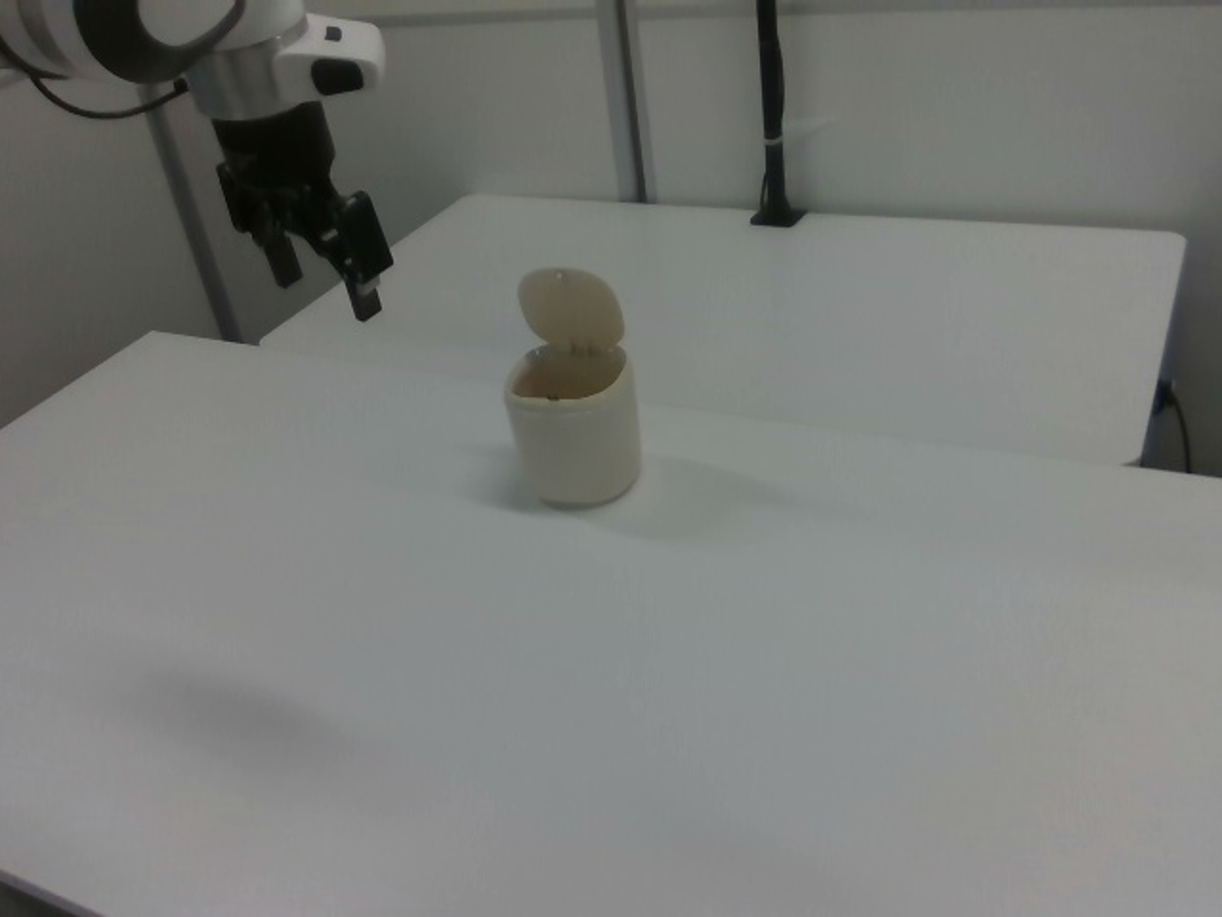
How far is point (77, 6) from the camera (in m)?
0.62
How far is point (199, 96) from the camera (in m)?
0.76
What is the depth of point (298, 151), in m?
0.79
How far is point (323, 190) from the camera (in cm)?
81.5
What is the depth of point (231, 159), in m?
0.79
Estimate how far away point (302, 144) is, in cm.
78.8
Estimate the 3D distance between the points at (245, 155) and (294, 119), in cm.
4.2
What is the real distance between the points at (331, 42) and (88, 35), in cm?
16.8
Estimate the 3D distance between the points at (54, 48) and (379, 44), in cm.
20.9
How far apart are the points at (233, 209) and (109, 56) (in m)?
0.25
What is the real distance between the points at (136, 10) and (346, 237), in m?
0.21
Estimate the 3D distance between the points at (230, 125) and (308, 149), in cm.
5.3
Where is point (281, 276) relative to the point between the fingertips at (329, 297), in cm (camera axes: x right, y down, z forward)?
-4.0, -1.8, 1.1
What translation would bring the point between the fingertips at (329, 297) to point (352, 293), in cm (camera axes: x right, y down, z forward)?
2.9, 0.4, -4.9
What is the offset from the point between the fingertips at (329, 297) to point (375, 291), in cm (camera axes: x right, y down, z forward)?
4.4, 0.2, -4.1
